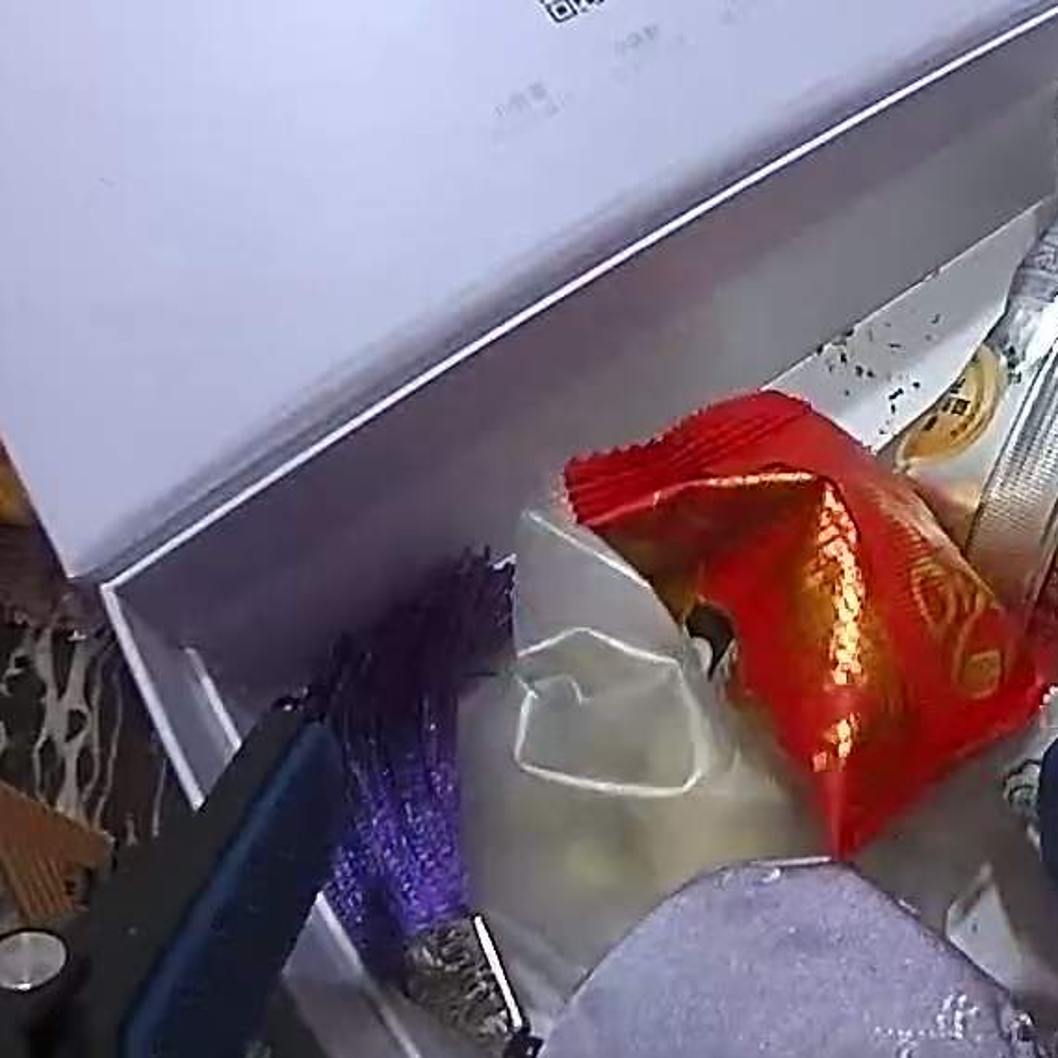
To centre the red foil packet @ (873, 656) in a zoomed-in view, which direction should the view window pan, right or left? right
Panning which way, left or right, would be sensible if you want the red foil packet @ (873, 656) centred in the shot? right
